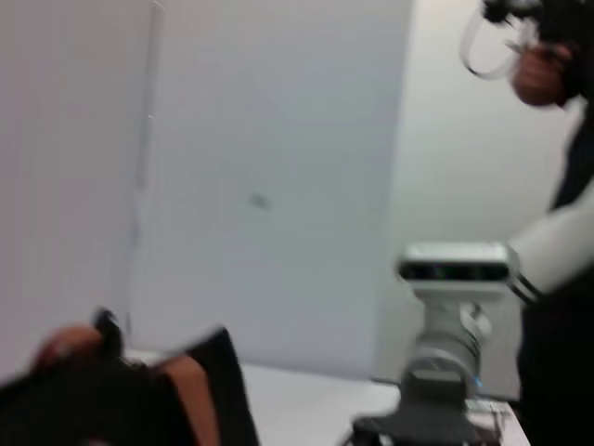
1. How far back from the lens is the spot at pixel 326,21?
86.9 cm, roughly.
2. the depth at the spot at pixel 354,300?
The camera is 88.9 cm from the spot at pixel 354,300.
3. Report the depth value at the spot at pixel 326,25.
Estimated at 87.0 cm.
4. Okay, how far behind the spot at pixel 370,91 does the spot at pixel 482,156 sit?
The gap is 89.6 cm.
